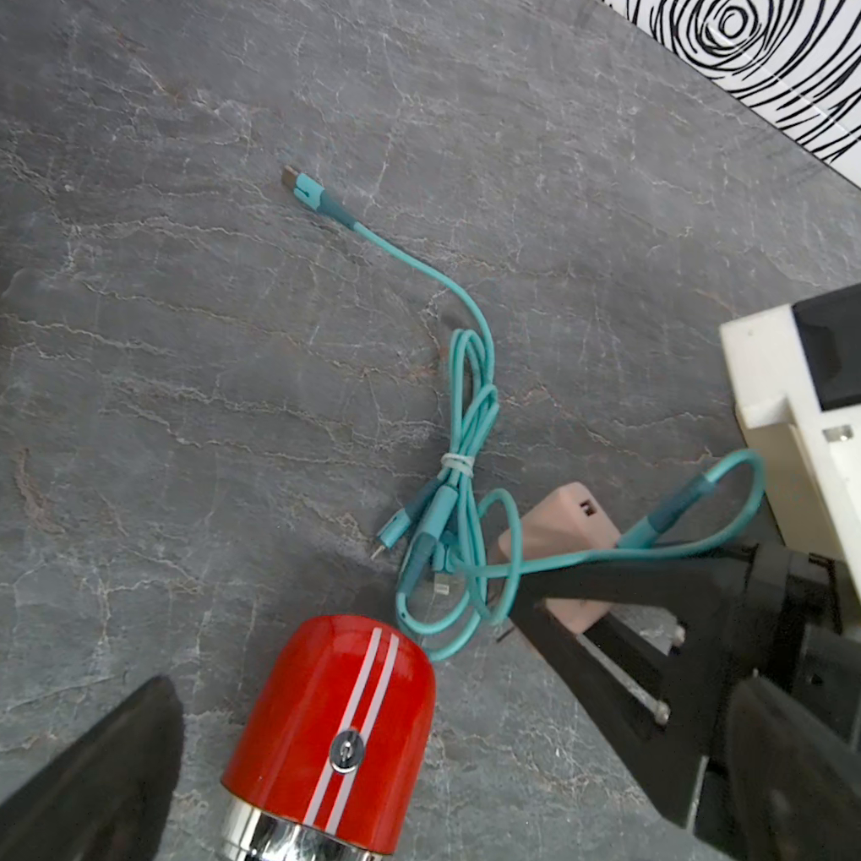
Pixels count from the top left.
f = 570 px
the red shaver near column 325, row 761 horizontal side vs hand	left
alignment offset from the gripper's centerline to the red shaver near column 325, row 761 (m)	0.039 to the left / 0.082 down
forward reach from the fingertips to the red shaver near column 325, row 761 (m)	0.038
